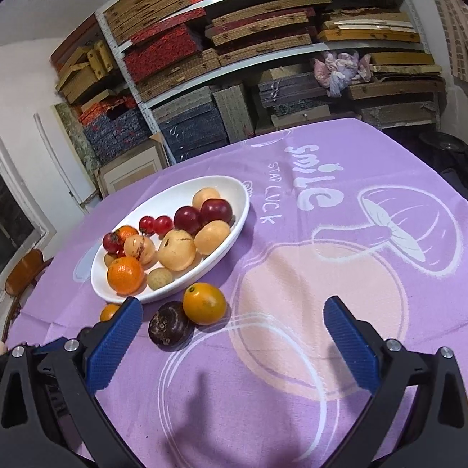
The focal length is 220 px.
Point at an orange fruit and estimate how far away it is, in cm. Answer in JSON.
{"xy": [204, 302], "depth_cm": 18.0}
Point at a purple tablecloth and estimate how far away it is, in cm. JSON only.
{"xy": [361, 252], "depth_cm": 19.0}
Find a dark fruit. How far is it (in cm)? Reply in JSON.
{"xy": [169, 324], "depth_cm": 18.3}
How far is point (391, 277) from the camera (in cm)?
15.7
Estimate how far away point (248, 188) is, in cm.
36.7
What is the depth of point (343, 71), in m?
0.799
